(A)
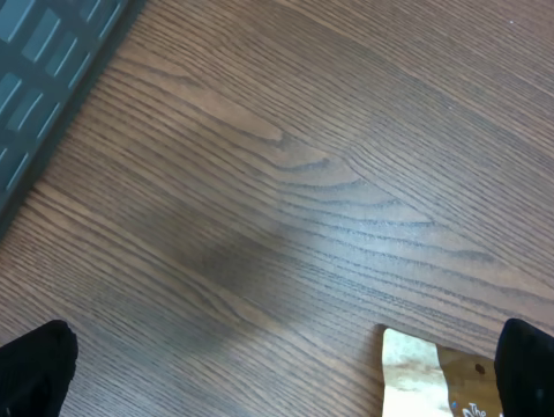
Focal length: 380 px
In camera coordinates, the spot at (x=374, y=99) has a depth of 28.9 cm.
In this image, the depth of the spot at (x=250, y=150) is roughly 28.2 cm.
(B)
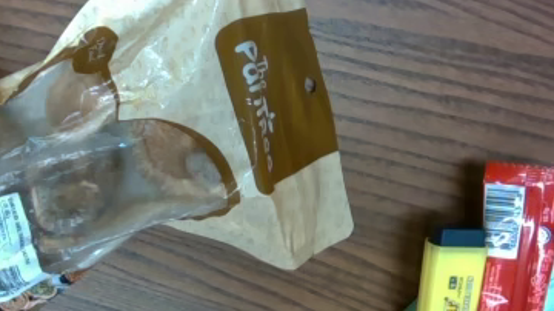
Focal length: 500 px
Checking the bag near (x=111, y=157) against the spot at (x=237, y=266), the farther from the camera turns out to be the spot at (x=237, y=266).
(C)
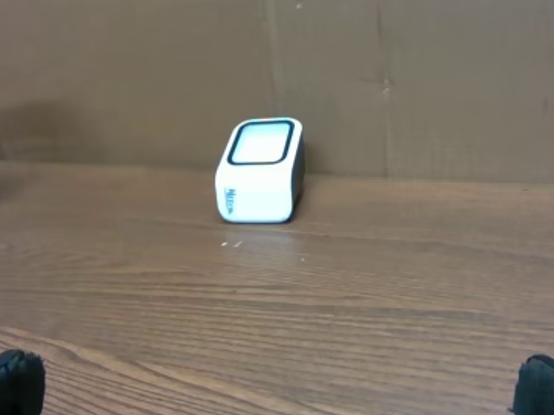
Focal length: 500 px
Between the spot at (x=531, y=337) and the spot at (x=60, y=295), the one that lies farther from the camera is the spot at (x=60, y=295).
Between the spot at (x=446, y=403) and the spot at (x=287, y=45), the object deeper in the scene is the spot at (x=287, y=45).
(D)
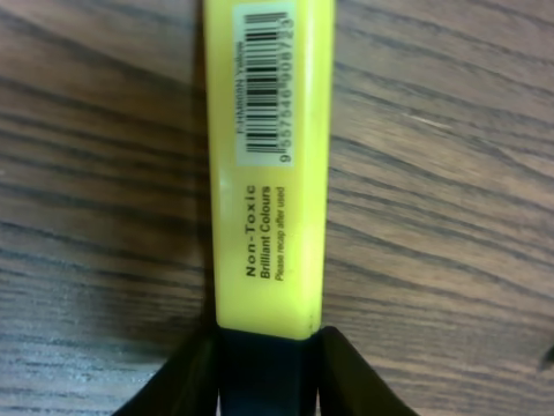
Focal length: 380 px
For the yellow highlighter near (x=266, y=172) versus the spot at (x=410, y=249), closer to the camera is the yellow highlighter near (x=266, y=172).
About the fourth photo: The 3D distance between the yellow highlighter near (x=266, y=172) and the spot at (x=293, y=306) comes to 2.9 cm.
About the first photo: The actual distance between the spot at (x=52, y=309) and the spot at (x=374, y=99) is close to 28.5 cm.
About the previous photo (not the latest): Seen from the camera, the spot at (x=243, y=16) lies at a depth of 62.4 cm.
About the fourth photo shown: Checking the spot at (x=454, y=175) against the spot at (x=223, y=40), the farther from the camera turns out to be the spot at (x=454, y=175).
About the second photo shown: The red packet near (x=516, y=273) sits 23.8 cm from the camera.
